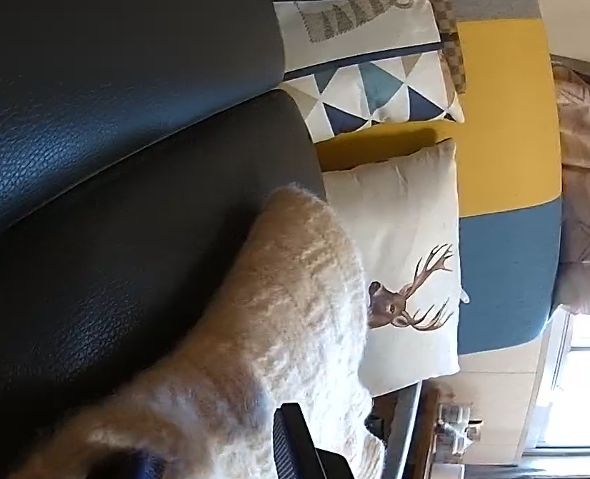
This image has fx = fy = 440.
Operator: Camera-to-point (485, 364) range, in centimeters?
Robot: About 131.7 cm
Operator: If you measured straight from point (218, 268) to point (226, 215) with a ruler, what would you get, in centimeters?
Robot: About 2.6 cm
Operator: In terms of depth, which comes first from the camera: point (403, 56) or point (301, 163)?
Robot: Point (301, 163)
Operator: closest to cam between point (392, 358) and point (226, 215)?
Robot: Point (226, 215)
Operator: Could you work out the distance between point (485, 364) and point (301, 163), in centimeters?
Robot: About 128.9 cm
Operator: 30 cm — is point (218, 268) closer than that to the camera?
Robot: Yep
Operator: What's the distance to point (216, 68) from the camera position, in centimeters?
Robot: About 19.7 cm
